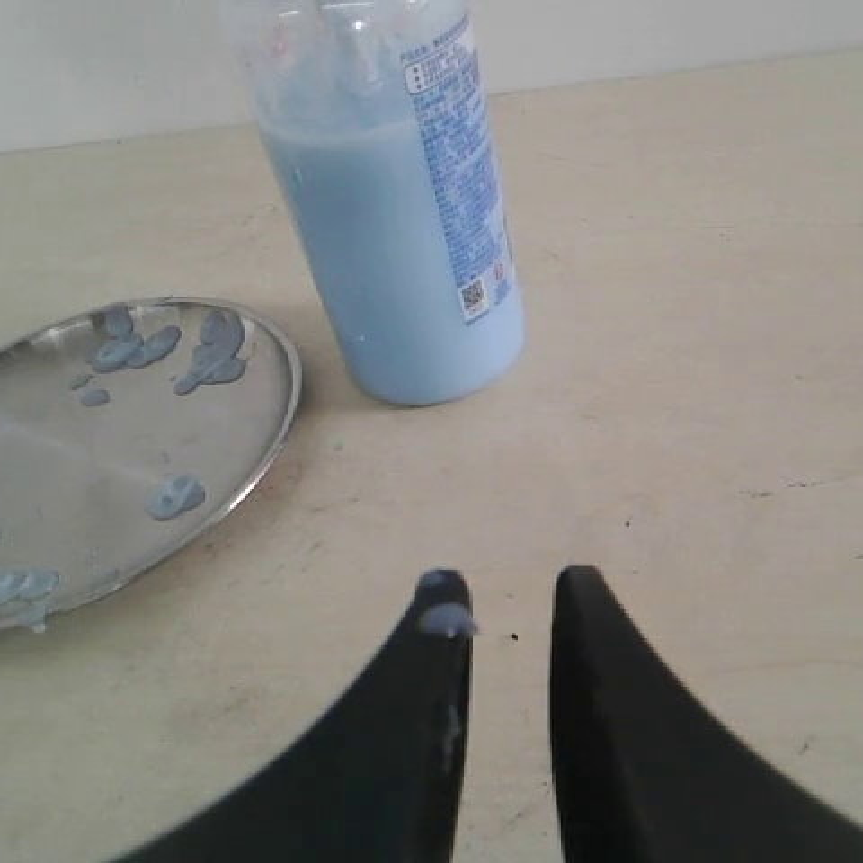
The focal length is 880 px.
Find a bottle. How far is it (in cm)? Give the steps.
Position in the image: (403, 250)
Opposite edges: (290, 209), (497, 170)
Size in the image = sqrt((497 - 290)^2 + (209 - 170)^2) = 211 px
True size ≈ 8.1 cm
Depth = focal length * true size / size in the image = 880 * 8.1 / 211 = 33.8 cm
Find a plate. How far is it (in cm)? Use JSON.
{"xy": [51, 466], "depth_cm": 39.2}
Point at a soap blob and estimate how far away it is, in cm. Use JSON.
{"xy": [446, 621], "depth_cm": 9.9}
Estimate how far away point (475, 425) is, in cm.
37.3
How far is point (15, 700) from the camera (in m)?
0.303
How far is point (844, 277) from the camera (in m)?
0.411
